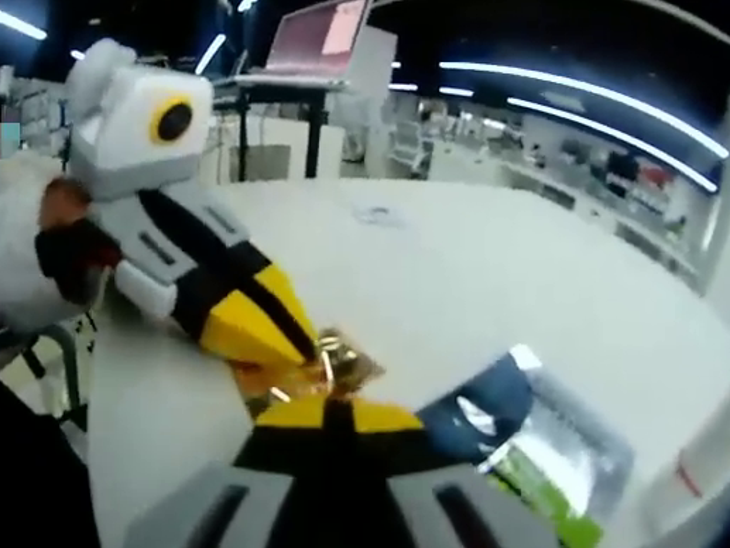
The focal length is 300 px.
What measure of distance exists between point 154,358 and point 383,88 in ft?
16.559

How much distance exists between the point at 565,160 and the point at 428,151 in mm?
2944

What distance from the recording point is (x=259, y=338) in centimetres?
12.3

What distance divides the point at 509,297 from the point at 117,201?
11.49 inches

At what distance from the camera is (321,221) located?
323 millimetres

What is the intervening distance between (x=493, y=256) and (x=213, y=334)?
0.298 m

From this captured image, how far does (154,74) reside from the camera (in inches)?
3.38

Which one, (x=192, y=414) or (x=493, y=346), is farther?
(x=493, y=346)

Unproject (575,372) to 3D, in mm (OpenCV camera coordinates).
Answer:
(153, 70, 165)

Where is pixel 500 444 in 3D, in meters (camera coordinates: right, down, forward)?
(0.066, 0.080, 0.113)

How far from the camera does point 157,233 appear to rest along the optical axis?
117mm

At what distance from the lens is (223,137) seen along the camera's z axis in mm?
1385

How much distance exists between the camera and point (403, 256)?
0.278 meters

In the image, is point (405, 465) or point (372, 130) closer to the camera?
point (405, 465)

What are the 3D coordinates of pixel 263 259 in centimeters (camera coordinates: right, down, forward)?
(-5.5, -0.8, 15.5)

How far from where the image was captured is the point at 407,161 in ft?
10.914

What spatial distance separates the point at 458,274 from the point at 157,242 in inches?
9.34

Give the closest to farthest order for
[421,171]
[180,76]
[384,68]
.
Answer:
1. [180,76]
2. [421,171]
3. [384,68]

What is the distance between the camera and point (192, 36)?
3.059m

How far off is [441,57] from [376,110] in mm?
2011

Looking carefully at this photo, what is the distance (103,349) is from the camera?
115 mm

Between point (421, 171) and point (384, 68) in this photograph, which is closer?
point (421, 171)

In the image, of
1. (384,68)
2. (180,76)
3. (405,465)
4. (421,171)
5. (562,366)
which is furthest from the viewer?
(384,68)
